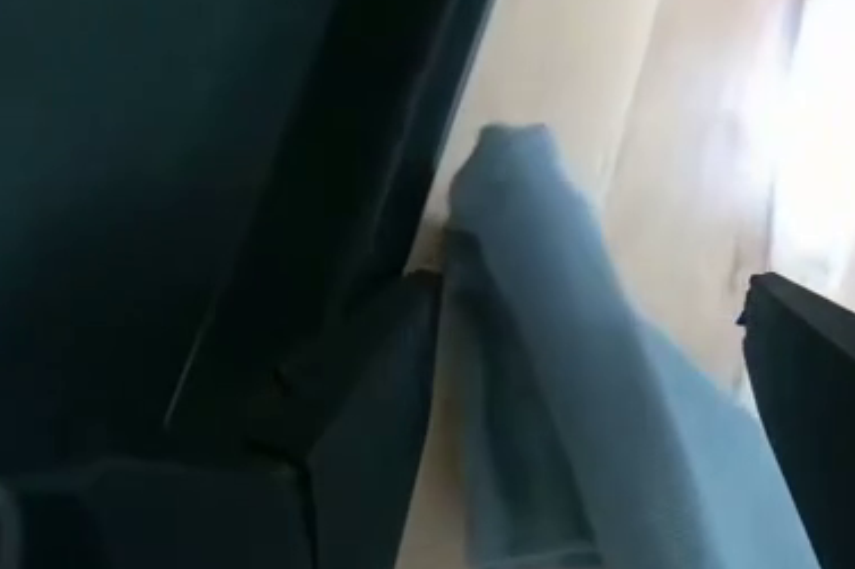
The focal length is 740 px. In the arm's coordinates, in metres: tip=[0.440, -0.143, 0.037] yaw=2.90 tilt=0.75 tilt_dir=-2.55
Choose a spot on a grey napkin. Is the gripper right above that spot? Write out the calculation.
Grey napkin: pixel (543, 352)
Where the gripper would land: (557, 315)
Gap right in the image ≈ -0.001 m
Gap up in the image ≈ -0.005 m
Image right, in the arm's axes = (cos(yaw), sin(yaw)) = (cos(2.90), sin(2.90)) = (-0.971, 0.239)
Image up, in the arm's axes = (-sin(yaw), cos(yaw)) = (-0.239, -0.971)
Move = gap right · image right + gap up · image up = -0.001 · (-0.971, 0.239) + (-0.005) · (-0.239, -0.971) = (0.002, 0.005) m
New position = tip + move = (0.440, -0.143) + (0.002, 0.005) = (0.442, -0.138) m
Distance to move = √(0.002² + 0.005²) = 0.005 m
Lined up (within 0.02 m)? 0.005 < 0.02, so yes
